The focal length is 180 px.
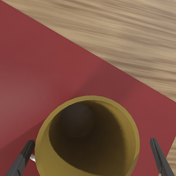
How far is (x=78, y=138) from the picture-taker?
222 millimetres

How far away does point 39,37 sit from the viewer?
8.79 inches

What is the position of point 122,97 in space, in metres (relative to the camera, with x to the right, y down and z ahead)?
(0.048, 0.013, 0.238)

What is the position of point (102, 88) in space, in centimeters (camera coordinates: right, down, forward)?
(2.0, 0.1, 23.4)

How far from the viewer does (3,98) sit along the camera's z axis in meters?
0.217

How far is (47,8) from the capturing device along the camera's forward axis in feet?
0.740

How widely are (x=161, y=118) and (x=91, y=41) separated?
14.8 cm

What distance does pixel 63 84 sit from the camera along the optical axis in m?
0.227

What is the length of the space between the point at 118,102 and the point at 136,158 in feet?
0.390

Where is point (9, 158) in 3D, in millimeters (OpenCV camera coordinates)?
(-93, 84, 217)

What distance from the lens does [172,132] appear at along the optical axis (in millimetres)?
248

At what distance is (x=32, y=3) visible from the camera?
0.731 ft

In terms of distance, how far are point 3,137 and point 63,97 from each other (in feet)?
0.276

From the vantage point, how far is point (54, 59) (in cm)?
22.5

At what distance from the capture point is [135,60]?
242mm
